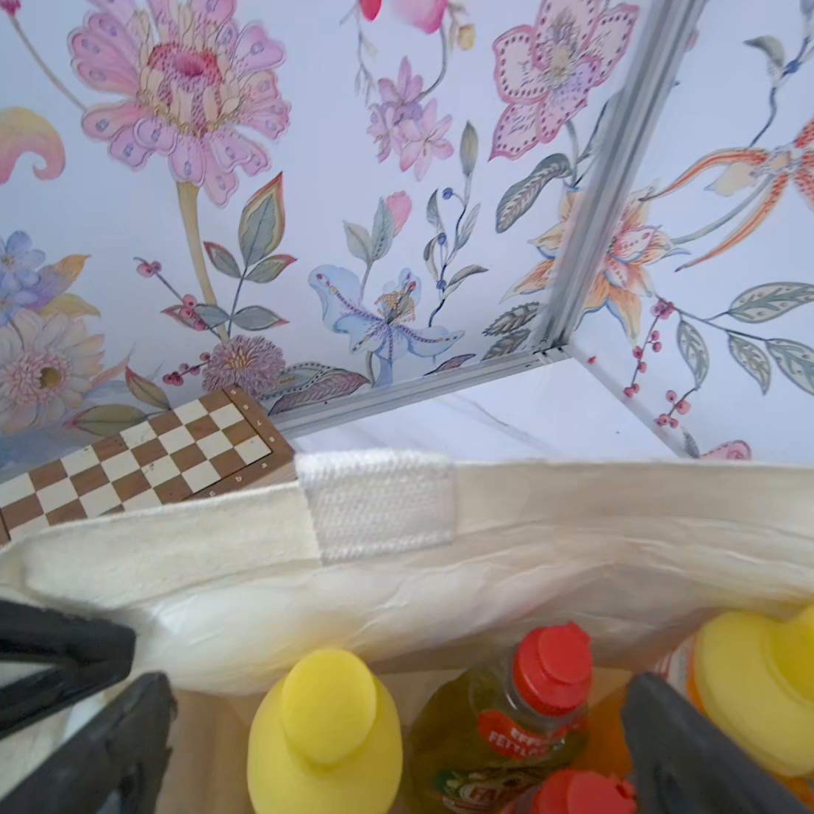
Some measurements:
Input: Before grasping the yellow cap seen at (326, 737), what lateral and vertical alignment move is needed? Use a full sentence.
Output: Pointing the fingers straight at the yellow cap seen at (326, 737) calls for a shift of 1.9 centimetres to the left and 4.1 centimetres down.
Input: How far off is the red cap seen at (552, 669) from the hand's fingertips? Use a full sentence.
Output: Measured from the fingertips, the red cap seen at (552, 669) is 11.9 centimetres away.
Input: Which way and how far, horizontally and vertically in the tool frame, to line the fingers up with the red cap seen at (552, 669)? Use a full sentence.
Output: The alignment correction needed for the red cap seen at (552, 669) in the gripper frame is 5.9 centimetres to the right and 7.6 centimetres down.
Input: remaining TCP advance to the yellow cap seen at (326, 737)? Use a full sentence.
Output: In the gripper's forward direction, the gap from the tips to the yellow cap seen at (326, 737) measures 2.0 centimetres.
